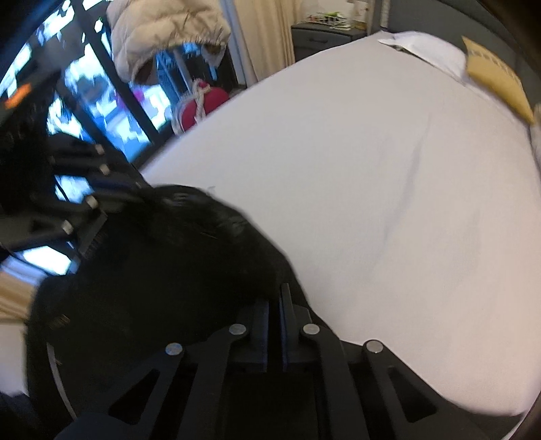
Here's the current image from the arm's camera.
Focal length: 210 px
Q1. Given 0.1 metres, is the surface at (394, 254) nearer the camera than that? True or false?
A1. False

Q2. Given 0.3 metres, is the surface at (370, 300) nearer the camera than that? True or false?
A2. True

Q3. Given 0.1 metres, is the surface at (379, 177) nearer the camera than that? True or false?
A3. False

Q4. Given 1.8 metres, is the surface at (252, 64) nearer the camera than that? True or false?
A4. True

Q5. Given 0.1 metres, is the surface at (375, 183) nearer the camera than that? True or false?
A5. False

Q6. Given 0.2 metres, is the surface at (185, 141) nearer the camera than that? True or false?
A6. False

